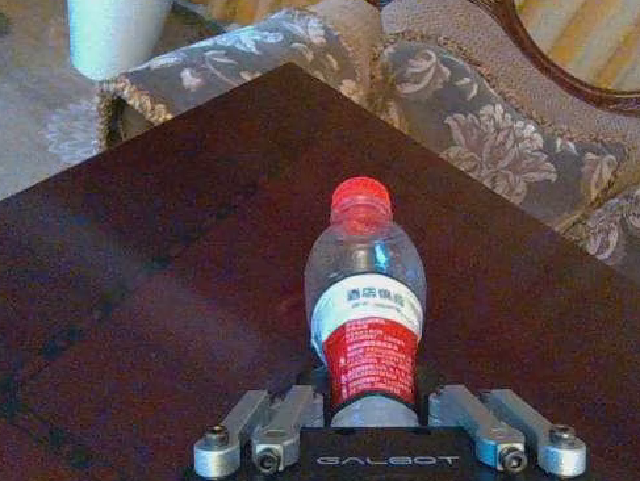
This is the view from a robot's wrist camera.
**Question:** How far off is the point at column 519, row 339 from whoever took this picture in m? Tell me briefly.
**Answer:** Maybe 0.33m.

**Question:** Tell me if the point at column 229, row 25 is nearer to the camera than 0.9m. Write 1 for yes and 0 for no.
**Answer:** 0

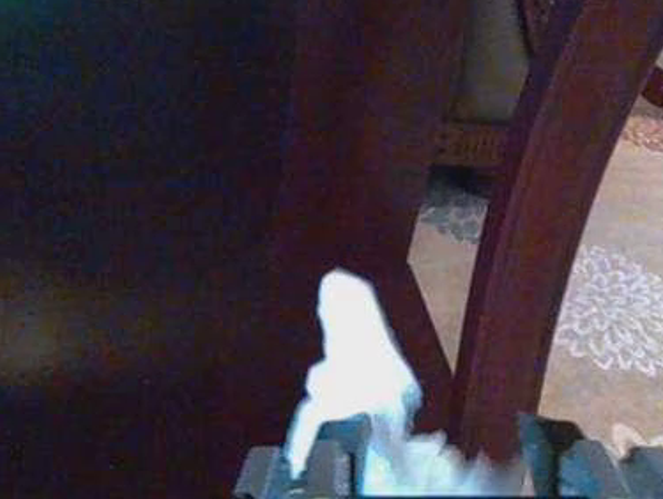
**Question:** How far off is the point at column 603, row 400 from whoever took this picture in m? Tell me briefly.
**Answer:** Maybe 0.88m.

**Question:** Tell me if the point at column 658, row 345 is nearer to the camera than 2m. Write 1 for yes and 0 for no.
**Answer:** 1

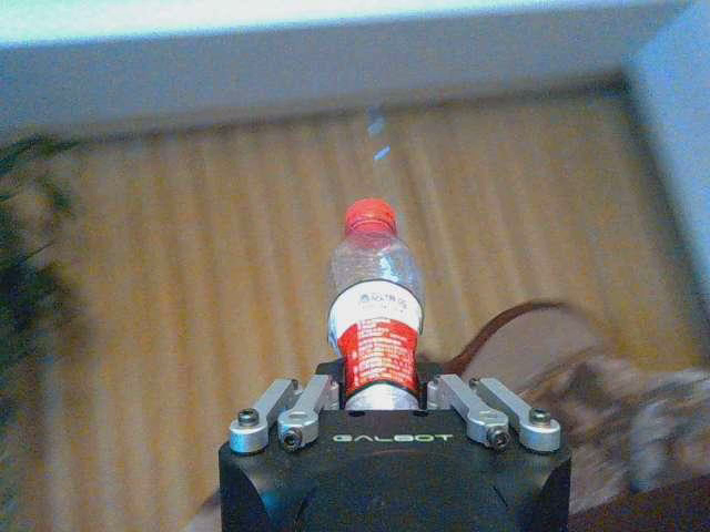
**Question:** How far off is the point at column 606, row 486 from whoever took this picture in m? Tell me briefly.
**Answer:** Maybe 1.11m.

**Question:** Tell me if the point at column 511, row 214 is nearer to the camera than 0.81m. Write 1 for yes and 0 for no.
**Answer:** 0

